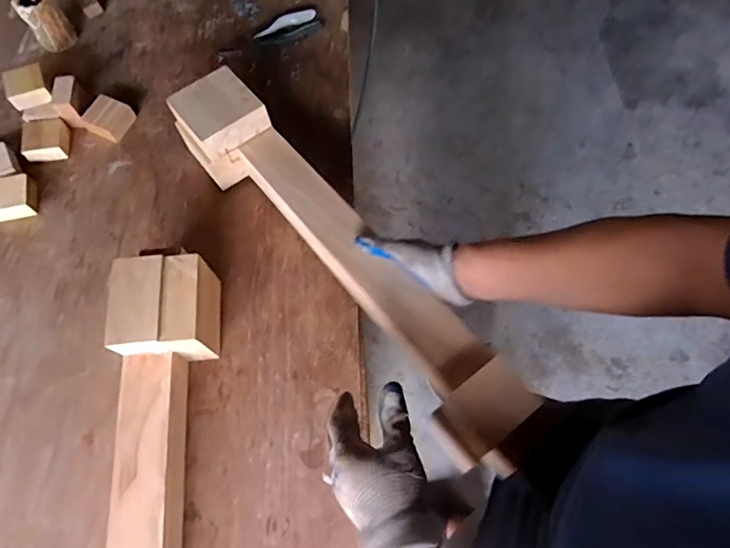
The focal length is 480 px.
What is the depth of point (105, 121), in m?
0.82
